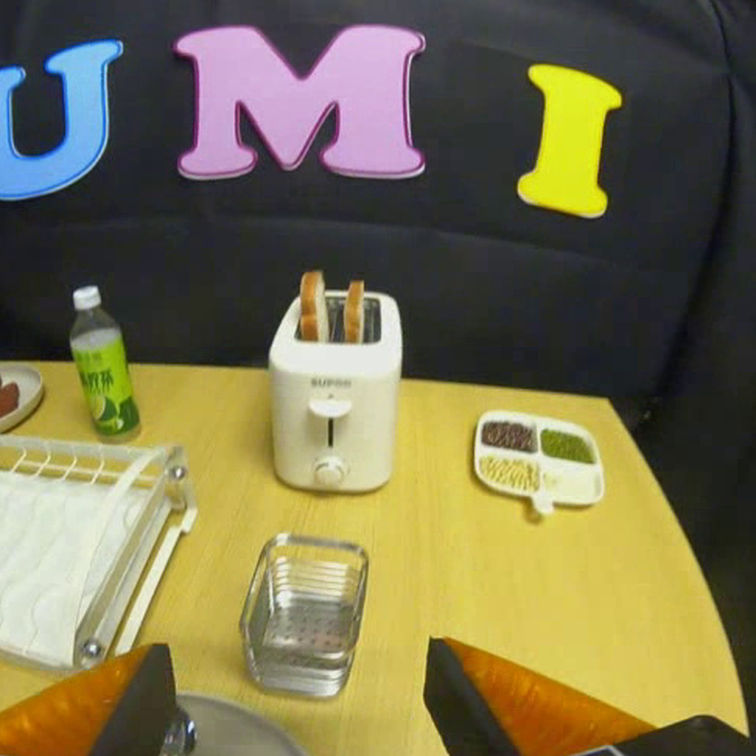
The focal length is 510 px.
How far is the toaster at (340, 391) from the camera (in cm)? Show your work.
True size ≈ 11.3 cm
Edge pixels: (271, 391), (399, 391)
Apparent size = 399 - 271 = 128 px
Depth = focal length * true size / apparent size = 510 * 11.3 / 128 = 45.0 cm
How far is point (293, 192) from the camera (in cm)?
61.5
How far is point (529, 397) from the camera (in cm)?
67.1
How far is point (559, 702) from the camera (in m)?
0.092
